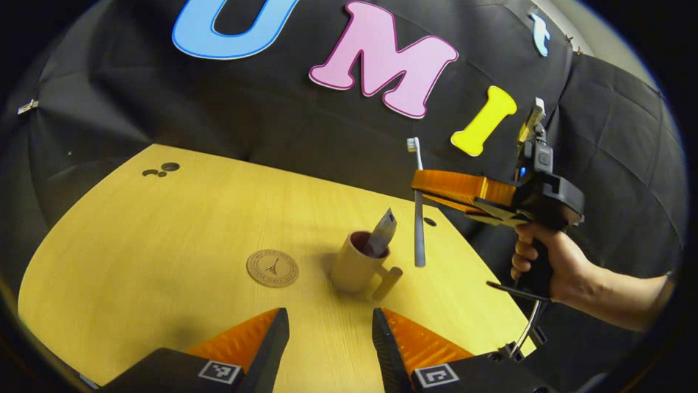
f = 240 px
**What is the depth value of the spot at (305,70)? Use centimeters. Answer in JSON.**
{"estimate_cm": 50.5}

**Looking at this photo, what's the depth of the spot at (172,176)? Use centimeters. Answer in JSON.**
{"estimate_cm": 46.0}

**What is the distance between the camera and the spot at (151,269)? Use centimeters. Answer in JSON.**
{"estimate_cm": 24.6}

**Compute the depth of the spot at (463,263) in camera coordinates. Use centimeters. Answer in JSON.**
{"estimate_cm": 62.4}

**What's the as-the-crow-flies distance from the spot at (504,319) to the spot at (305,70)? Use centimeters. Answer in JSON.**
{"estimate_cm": 89.4}

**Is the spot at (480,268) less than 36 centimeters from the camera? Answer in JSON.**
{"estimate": false}

